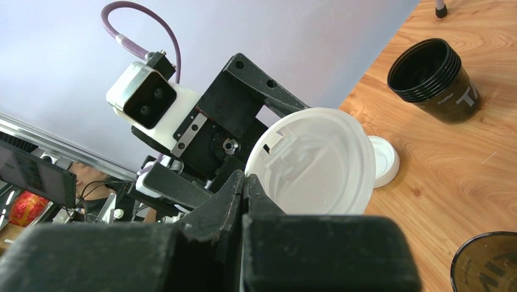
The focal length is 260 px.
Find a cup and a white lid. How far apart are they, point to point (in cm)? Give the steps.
Cup: pixel (430, 81), depth ≈ 34.5 cm
White lid: pixel (386, 155), depth ≈ 45.8 cm
Offset in the image plane ≈ 10.3 cm
Depth offset = 45.8 − 34.5 = 11.3 cm
Distance = √(offset in the image plane² + depth offset²) = √(10.3² + 11.3²) = 15.3 cm
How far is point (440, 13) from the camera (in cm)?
53.6
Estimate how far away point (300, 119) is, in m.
0.160
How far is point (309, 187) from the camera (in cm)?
17.2
